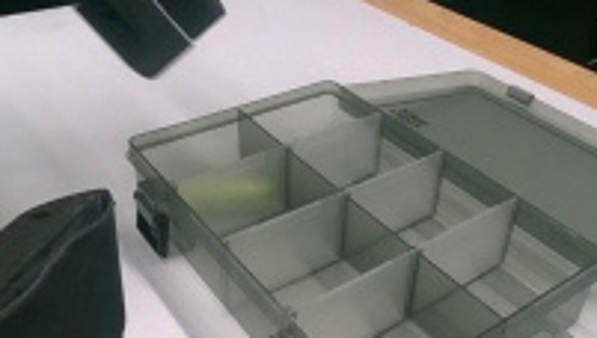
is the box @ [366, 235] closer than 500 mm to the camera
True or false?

true

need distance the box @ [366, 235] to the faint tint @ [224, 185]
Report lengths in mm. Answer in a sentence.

The actual distance between the box @ [366, 235] and the faint tint @ [224, 185] is close to 74 mm.

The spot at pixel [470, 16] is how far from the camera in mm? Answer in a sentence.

The scene depth at the spot at pixel [470, 16] is 1684 mm.

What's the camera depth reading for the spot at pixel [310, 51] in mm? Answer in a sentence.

In this image, the depth of the spot at pixel [310, 51] is roughly 525 mm.

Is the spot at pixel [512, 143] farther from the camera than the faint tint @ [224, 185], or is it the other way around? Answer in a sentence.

Comparing the faint tint @ [224, 185] and the spot at pixel [512, 143], the more distant object is the spot at pixel [512, 143].

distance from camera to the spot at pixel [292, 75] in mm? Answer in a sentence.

From where the picture was taken, the spot at pixel [292, 75] is about 490 mm away.

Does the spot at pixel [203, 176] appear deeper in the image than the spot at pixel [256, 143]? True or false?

false

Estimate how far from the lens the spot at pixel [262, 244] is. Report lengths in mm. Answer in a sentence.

Looking through the camera, the spot at pixel [262, 244] is about 278 mm away.

